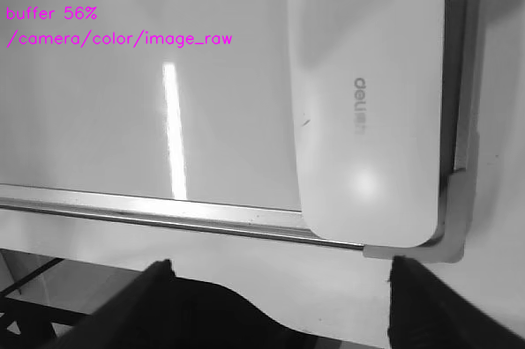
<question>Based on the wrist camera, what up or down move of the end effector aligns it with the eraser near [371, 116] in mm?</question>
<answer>up by 29</answer>
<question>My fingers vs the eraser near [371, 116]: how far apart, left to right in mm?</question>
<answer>right by 40</answer>
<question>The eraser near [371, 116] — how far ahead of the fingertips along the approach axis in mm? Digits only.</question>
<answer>78</answer>
